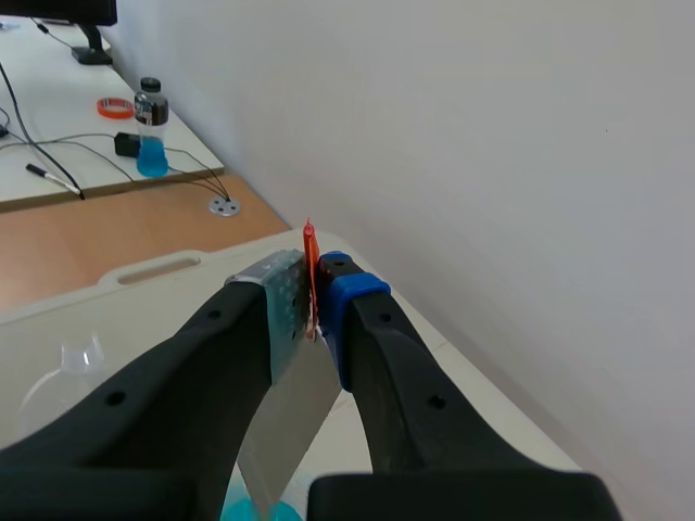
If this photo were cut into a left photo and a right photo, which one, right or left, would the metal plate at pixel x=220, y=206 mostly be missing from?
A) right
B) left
A
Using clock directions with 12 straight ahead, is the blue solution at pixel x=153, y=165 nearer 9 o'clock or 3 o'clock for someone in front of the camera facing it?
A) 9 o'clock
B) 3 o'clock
B
